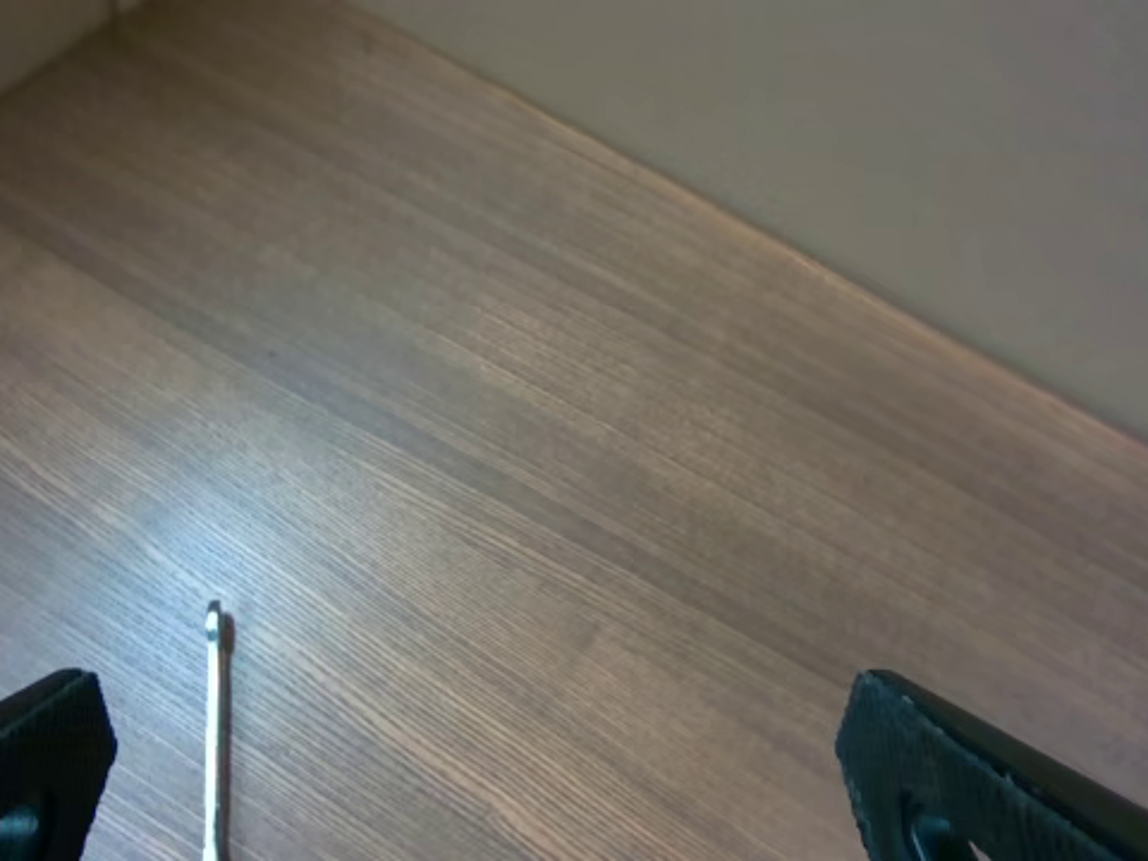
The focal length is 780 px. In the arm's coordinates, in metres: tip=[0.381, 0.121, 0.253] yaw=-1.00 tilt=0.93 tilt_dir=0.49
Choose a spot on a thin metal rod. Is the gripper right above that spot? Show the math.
Thin metal rod: pixel (218, 620)
Where the gripper would land: (412, 792)
Offset right in the picture ≈ -0.091 m
Offset up in the picture ≈ 0.070 m
Picture right, in the arm's axes = (cos(yaw), sin(yaw)) = (cos(-1.00), sin(-1.00)) = (0.540, -0.841)
Picture up, in the arm's axes = (-sin(yaw), cos(yaw)) = (0.841, 0.540)
Move = offset right × picture right + offset up × picture up = -0.091 × (0.540, -0.841) + 0.070 × (0.841, 0.540) = (0.010, 0.114) m
New position = tip + move = (0.381, 0.121) + (0.010, 0.114) = (0.391, 0.235) m
Length of the move = √(0.010² + 0.114²) = 0.114 m
Lined up (within 0.02 m)? 0.114 ≥ 0.02, so no
